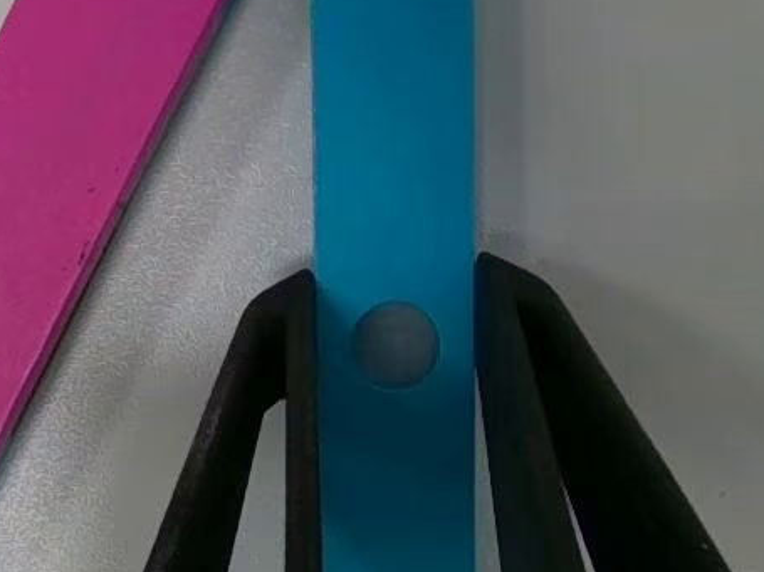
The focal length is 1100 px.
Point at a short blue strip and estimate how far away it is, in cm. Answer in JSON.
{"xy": [395, 287], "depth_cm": 12.1}
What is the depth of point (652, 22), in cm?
12.6
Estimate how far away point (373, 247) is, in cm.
12.0
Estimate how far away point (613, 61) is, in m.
0.13
